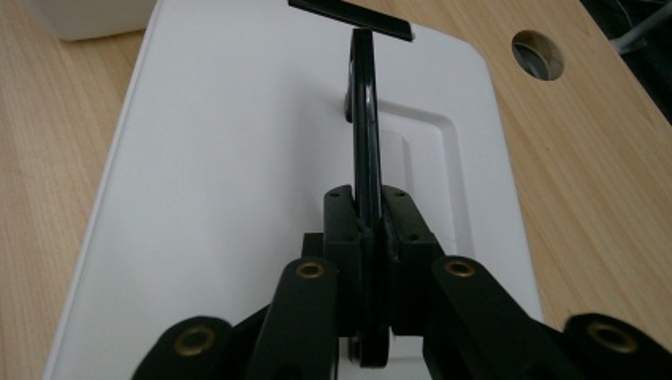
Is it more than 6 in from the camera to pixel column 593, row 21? Yes.
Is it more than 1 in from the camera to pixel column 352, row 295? Yes.
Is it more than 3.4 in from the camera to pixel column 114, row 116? Yes.
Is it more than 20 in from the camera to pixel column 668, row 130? No.
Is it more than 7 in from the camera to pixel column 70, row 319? No.
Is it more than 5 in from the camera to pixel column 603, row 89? Yes.
